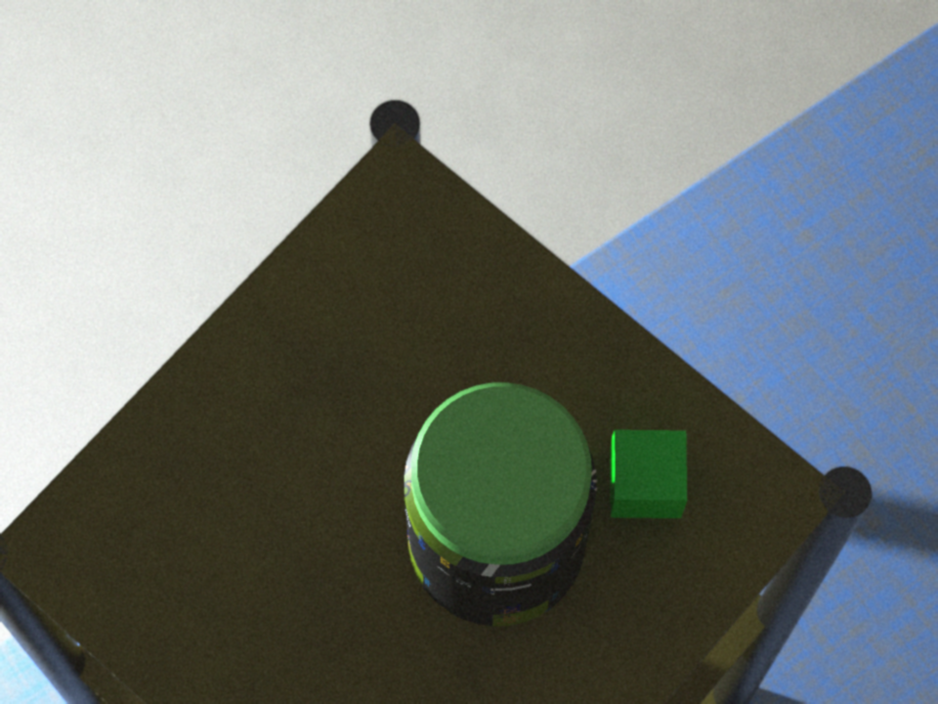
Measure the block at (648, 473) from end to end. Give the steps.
Real size ≈ 3.4 cm
Opposite edges: (648, 430), (648, 517)
Size in the image = 517 - 430 = 87 px
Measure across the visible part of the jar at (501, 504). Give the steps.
Real size ≈ 6.4 cm
Opposite edges: (405, 504), (594, 504)
Size in the image = 594 - 405 = 189 px
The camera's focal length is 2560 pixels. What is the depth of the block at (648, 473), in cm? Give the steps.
Depth = focal length · real size / size in the image = 2560 · 3.4 / 87 = 100.0 cm
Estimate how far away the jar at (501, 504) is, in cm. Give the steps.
Depth = focal length · real size / size in the image = 2560 · 6.4 / 189 = 86.7 cm
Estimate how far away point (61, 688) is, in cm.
116.4
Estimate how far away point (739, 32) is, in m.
2.188
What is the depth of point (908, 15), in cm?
219.4
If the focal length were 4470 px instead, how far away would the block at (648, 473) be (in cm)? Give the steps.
Depth = focal length · real size / size in the image = 4470 · 3.4 / 87 = 174.7 cm
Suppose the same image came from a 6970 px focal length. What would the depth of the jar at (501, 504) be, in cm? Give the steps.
Depth = focal length · real size / size in the image = 6970 · 6.4 / 189 = 236.0 cm
